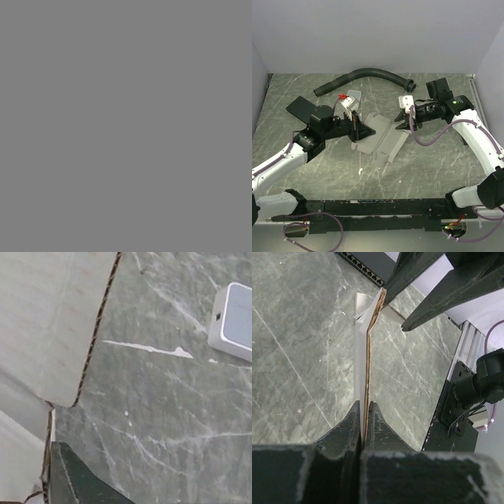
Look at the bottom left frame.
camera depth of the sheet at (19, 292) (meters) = 0.15
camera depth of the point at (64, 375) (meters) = 0.15
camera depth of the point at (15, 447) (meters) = 0.19
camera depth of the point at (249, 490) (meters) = 0.47
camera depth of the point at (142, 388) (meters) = 0.44
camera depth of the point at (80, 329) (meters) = 0.14
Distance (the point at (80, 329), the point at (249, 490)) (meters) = 0.38
